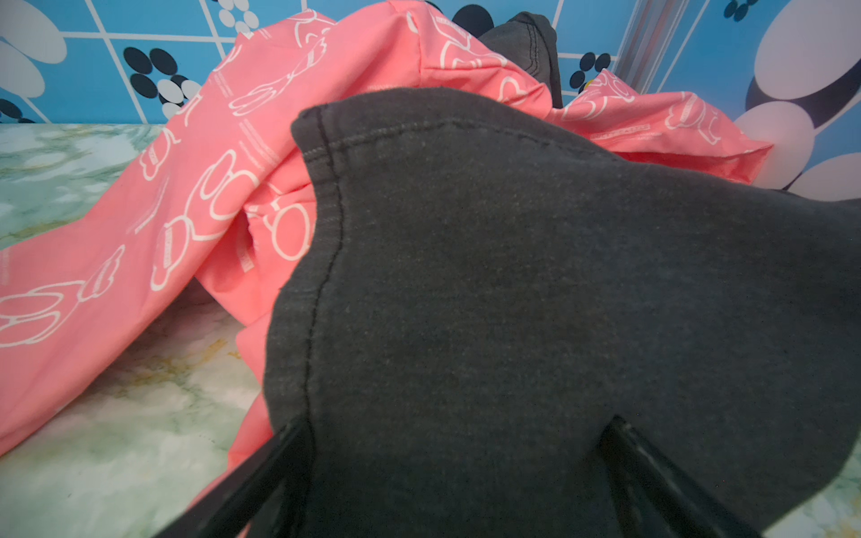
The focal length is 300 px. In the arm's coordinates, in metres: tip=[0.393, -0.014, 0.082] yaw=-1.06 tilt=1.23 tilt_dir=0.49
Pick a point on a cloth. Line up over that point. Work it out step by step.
Cloth: pixel (207, 211)
Where the gripper would land: (439, 479)
Offset right in the image ≈ -0.112 m
Offset up in the image ≈ 0.081 m
Image right, in the arm's axes = (cos(yaw), sin(yaw)) = (cos(-1.06), sin(-1.06)) = (0.489, -0.872)
Image up, in the arm's axes = (-sin(yaw), cos(yaw)) = (0.872, 0.489)
Move = offset right · image right + offset up · image up = -0.112 · (0.489, -0.872) + 0.081 · (0.872, 0.489) = (0.016, 0.137) m
Goal = tip + move = (0.393, -0.014) + (0.016, 0.137) = (0.409, 0.123) m
Length of the move = √(0.016² + 0.137²) = 0.138 m
Lined up before moving (within 0.02 m)? 0.138 ≥ 0.02, so no
